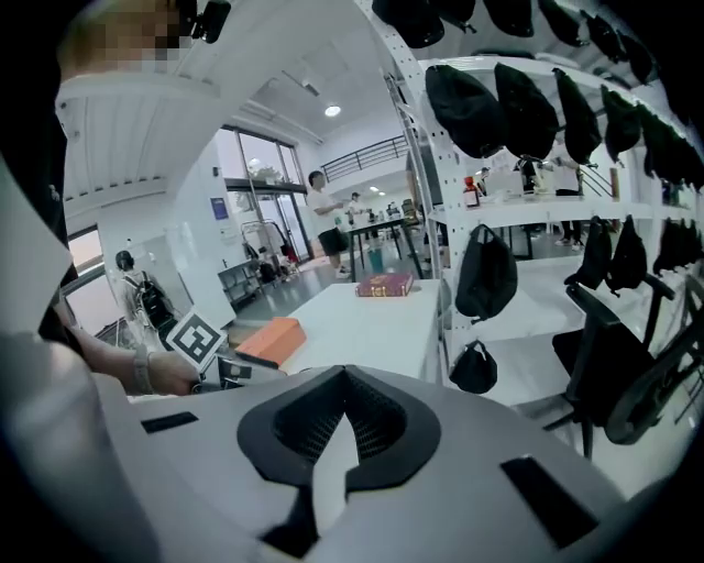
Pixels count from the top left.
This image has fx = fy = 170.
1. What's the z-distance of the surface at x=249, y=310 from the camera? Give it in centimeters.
Somewhere near 256.2 cm.
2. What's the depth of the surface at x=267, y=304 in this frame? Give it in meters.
It's roughly 2.622 m from the lens.
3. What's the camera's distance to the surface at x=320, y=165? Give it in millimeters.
The depth is 5427 mm.
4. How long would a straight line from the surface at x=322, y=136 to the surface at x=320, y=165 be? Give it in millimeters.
Roughly 1082 mm.
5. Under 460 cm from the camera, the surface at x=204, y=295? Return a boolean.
True
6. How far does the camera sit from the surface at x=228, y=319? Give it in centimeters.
Somewhere near 227.7 cm.
